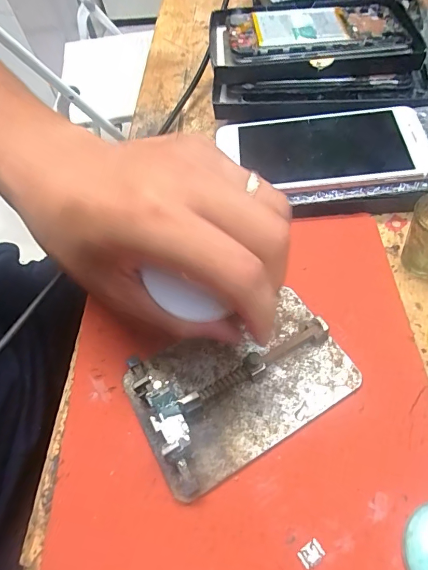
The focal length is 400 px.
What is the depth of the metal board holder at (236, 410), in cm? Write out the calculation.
Edges: (146, 438), (336, 342)
Real size ≈ 11.9 cm
Size in pixels = √((336 − 146)² + (438 − 342)²) = 213 px
Distance from the camera = focal length × real size ÷ size in pixels = 400 × 11.9 ÷ 213 = 22.3 cm
